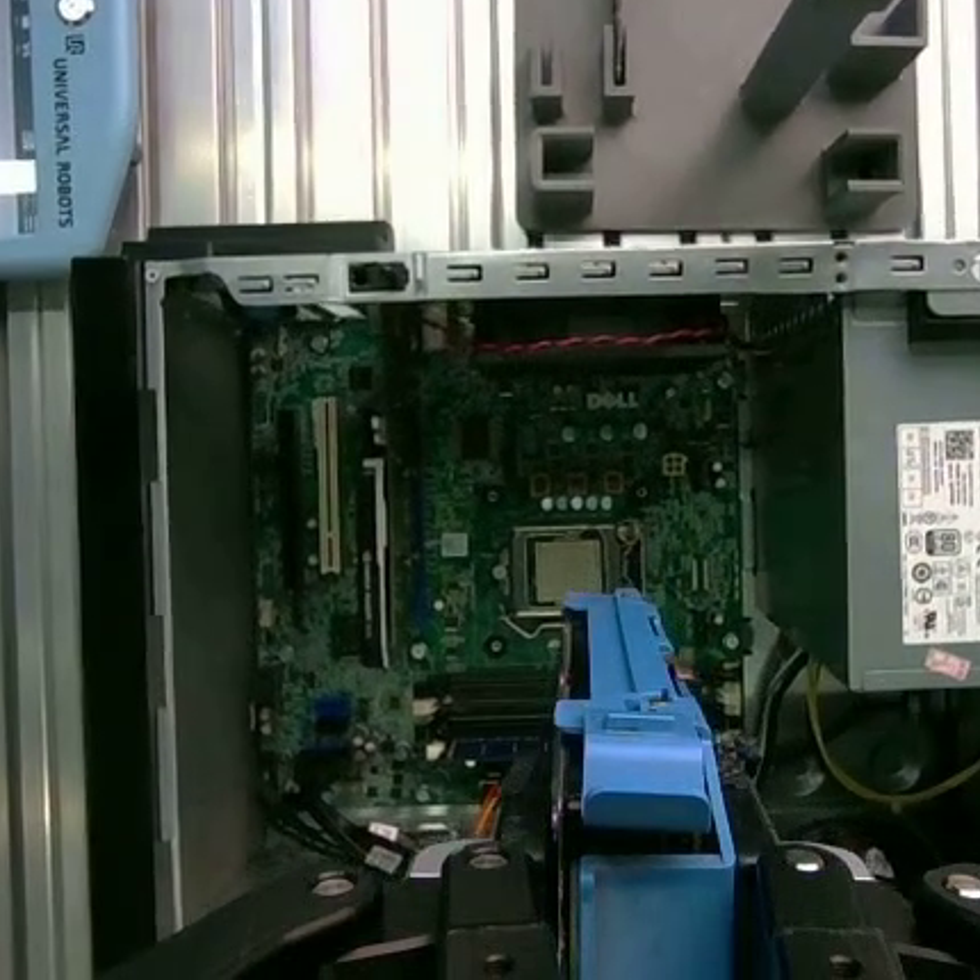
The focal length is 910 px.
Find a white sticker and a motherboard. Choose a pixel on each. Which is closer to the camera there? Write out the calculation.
White sticker: at (956, 466), depth: about 31.5 cm
Motherboard: at (450, 488), depth: about 45.1 cm
Comparison: 31.5 < 45.1
Answer: white sticker
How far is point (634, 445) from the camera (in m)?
0.453
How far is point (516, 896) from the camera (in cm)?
10.3
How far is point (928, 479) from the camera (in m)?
0.315
